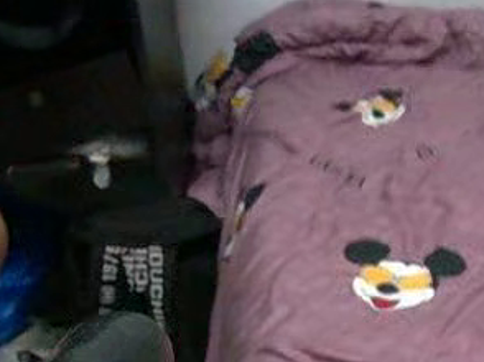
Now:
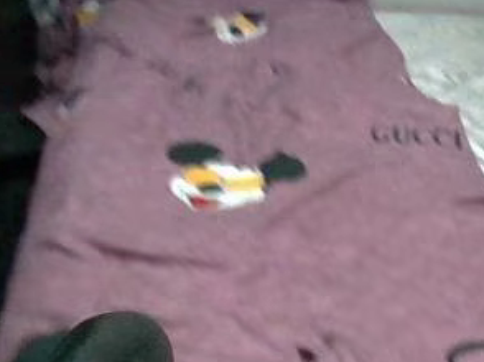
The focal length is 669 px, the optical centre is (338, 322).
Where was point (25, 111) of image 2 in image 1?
[193, 191]
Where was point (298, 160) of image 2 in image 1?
[458, 254]
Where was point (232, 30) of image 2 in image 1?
[375, 113]
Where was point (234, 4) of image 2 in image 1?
[371, 82]
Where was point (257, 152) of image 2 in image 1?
[421, 247]
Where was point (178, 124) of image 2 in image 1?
[348, 221]
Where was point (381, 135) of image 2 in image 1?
out of view
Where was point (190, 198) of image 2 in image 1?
[371, 298]
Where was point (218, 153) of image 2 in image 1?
[387, 250]
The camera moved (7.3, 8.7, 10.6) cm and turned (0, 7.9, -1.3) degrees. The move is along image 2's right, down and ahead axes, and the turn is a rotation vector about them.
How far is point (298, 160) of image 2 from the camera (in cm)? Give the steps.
In image 1: (458, 254)
Lens distortion: small
Corrected for the turn = (458, 254) rotated by (0, -7.9, 1.3) degrees = (366, 257)
Parallax in y = 257 - 160 = 97 px
Pixels from centre = 257 - 322 = -65 px
Depth = (focal length * move down - pixels from centre * move ahead) / parallax = (669 * 8.7 - (-65) * 10.6) / 97 = (5820.3 - (-689)) / 97 = 6509.3 / 97 = 67.1 cm
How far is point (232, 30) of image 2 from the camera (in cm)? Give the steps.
In image 1: (375, 113)
Lens distortion: small
Corrected for the turn = (375, 113) rotated by (0, -7.9, 1.3) degrees = (287, 113)
Parallax in y = 113 - 30 = 83 px
Pixels from centre = 113 - 322 = -209 px
Depth = (focal length * move down - pixels from centre * move ahead) / parallax = (669 * 8.7 - (-209) * 10.6) / 83 = (5820.3 - (-2215.4)) / 83 = 8035.7 / 83 = 96.8 cm
